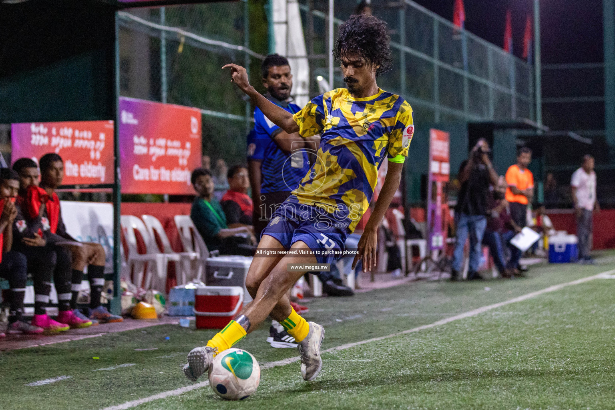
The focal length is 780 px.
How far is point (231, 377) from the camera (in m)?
3.896
